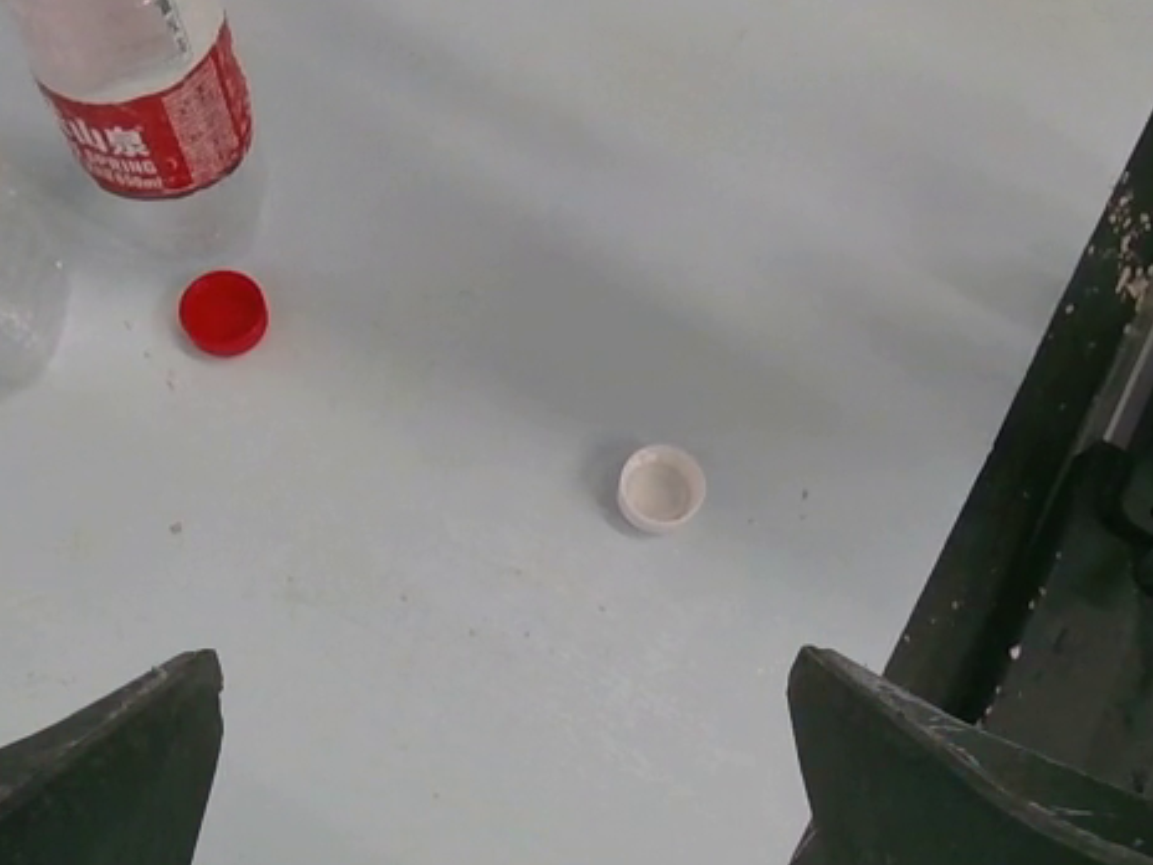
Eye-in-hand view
[INFO] deeper object, the white cap @ column 662, row 480 vs the red label: the white cap
[INFO] sensor-to-red cap @ column 224, row 314 distance: 14.5 inches
[INFO] the white cap @ column 662, row 480 width, estimated: 1.2 inches
